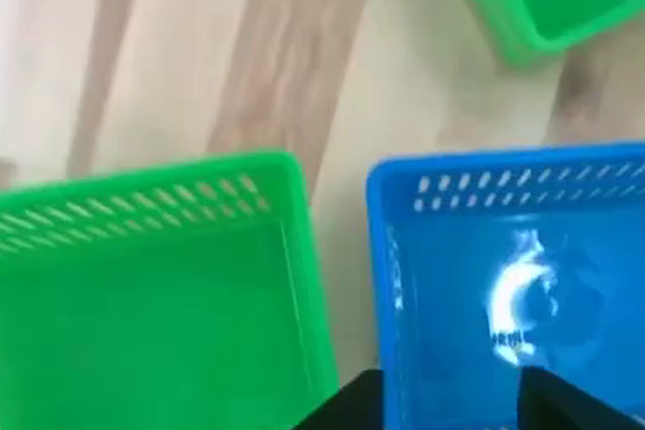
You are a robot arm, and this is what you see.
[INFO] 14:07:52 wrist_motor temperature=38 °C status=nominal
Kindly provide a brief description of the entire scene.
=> The photograph looks down on plastic baskets resting on a surface with a pale wood-grain pattern. A green basket is on the left, a glossy blue one is on the right, and part of another green one is visible at the top right. Dark gripper fingers extend into view along the bottom edge.
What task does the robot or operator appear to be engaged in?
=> Possibly sorting or moving items between baskets
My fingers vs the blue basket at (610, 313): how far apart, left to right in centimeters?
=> right by 8.3
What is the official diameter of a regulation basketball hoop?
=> A regulation basketball hoop has an inside diameter of 18 inches, or about 46 centimetres.
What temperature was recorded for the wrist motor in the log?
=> 38 °C
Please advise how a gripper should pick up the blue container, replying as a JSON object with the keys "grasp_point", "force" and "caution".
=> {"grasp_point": "the upper rim, with one finger on each side of the wall", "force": "gentle but firm", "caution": "lift slowly and keep it level, as the plastic may flex"}
